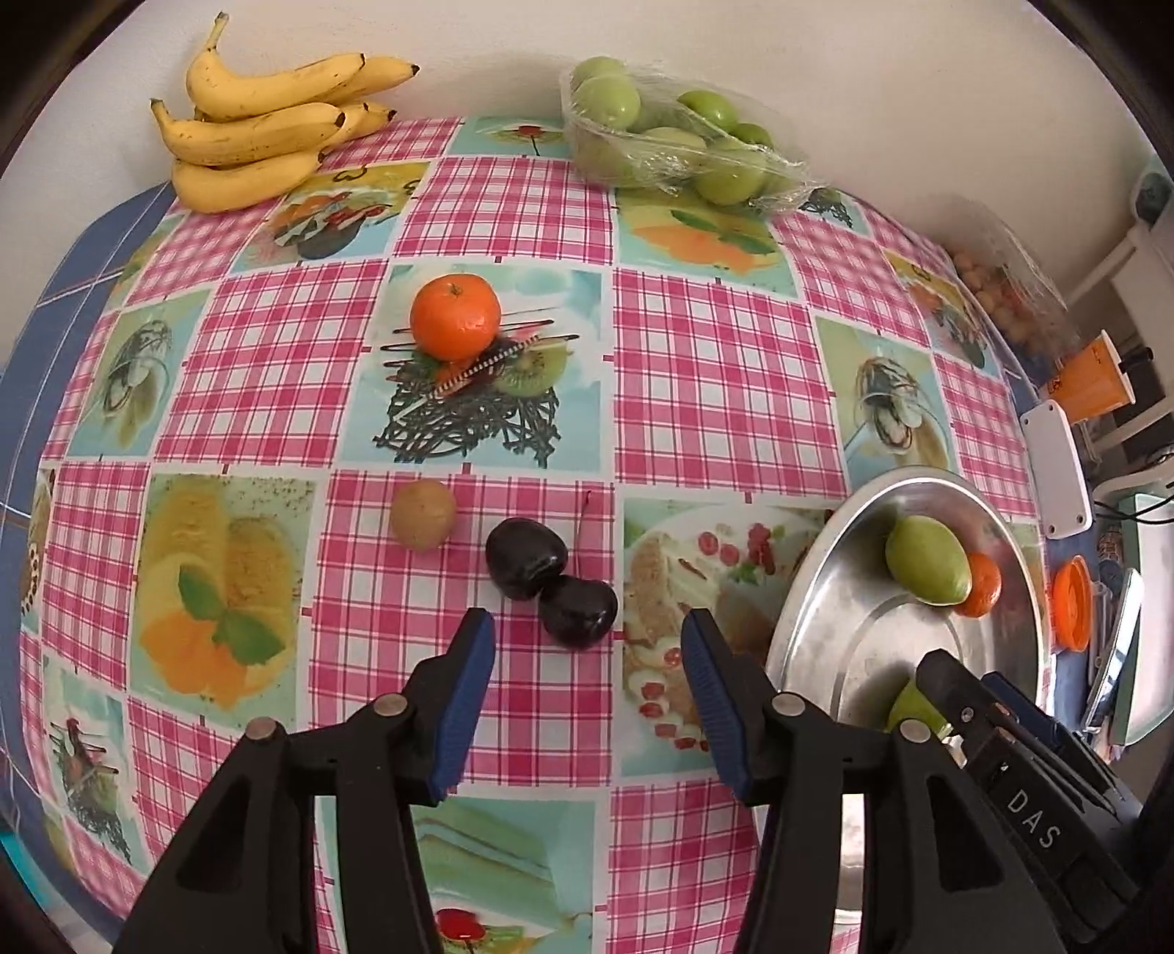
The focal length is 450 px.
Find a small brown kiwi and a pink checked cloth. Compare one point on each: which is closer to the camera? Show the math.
Small brown kiwi: at (423, 514), depth: about 15.2 cm
Pink checked cloth: at (720, 382), depth: about 21.1 cm
Depths: 15.2 < 21.1
Closer to the camera: small brown kiwi
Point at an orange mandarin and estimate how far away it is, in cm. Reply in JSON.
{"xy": [456, 316], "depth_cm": 16.9}
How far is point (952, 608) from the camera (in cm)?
19.4
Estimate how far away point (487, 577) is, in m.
0.17
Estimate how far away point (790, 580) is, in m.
0.19
